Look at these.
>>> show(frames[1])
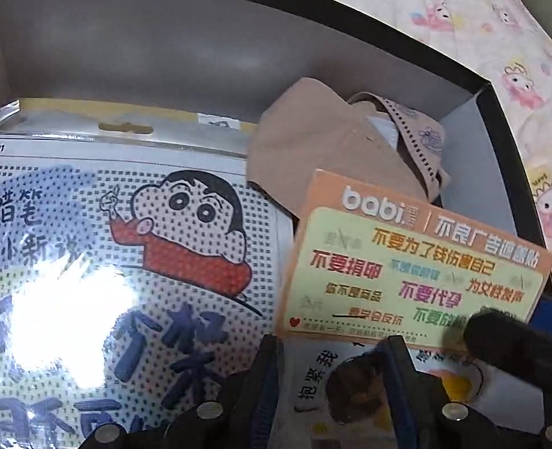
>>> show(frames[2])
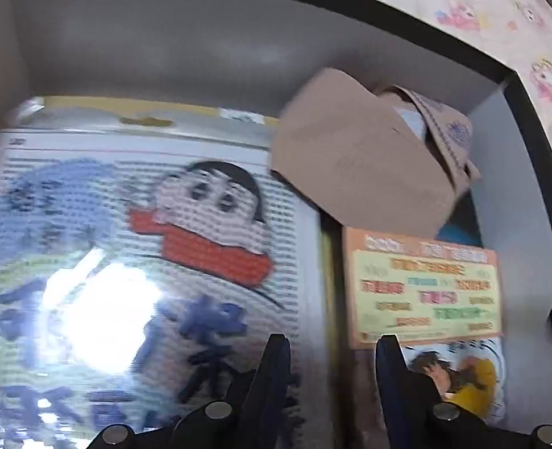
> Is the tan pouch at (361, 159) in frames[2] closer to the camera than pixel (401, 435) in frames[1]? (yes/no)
no
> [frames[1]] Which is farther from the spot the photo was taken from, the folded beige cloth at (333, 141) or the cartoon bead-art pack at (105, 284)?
the folded beige cloth
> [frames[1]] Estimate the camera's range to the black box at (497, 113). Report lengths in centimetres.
about 18 centimeters
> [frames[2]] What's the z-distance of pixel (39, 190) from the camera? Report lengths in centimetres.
about 12 centimeters
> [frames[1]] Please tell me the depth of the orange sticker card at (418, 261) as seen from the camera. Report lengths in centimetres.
about 11 centimeters
